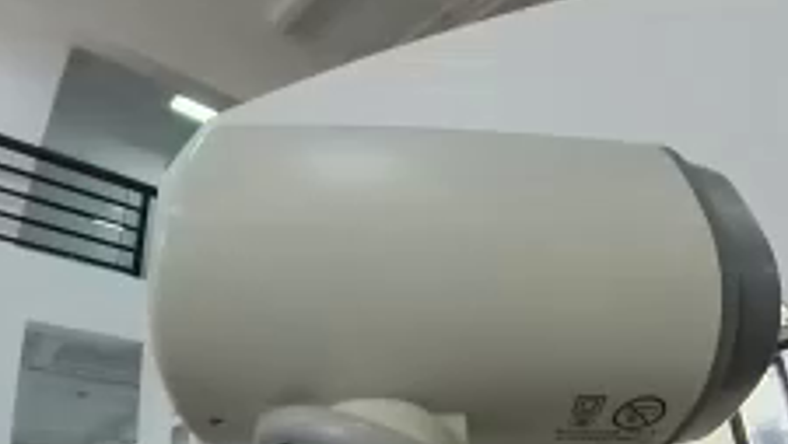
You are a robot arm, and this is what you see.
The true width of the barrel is 5.2 centimetres.
